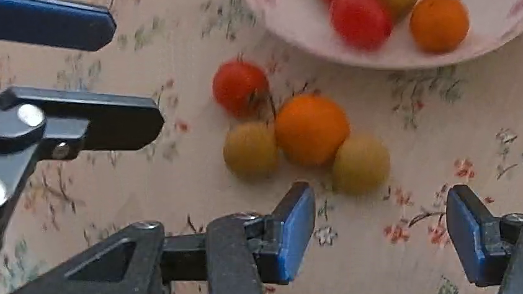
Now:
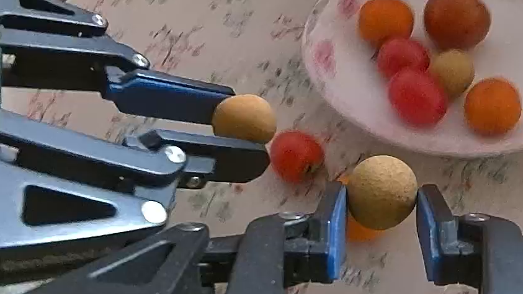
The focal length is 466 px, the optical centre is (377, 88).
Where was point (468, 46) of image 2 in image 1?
out of view
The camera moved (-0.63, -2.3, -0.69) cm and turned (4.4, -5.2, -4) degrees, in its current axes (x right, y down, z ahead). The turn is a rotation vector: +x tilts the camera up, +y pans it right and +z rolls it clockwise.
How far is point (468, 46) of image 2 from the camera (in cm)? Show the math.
In image 1: out of view, so can't triangulate
Depth by eye ≈ 29.0 cm
